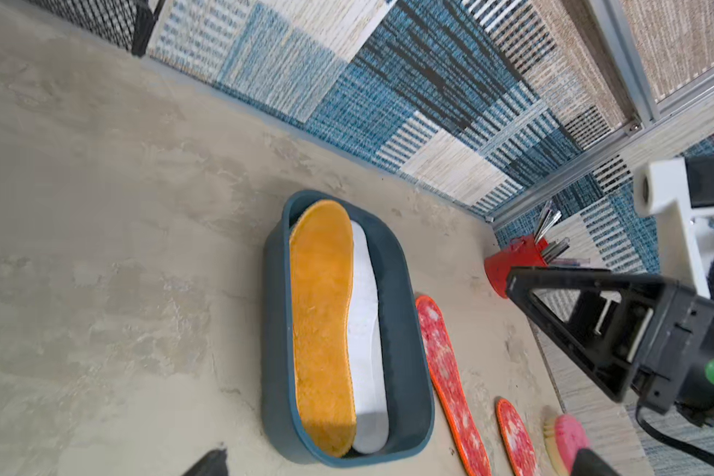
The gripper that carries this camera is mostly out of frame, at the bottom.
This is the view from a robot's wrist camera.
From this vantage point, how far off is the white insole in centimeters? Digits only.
41.8
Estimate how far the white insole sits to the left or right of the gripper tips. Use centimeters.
left 4.5
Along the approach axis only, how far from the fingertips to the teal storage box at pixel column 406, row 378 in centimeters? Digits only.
22.9
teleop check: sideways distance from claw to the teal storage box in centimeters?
right 0.4
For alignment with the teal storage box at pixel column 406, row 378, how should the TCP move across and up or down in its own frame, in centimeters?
right 0.4 and down 19.4
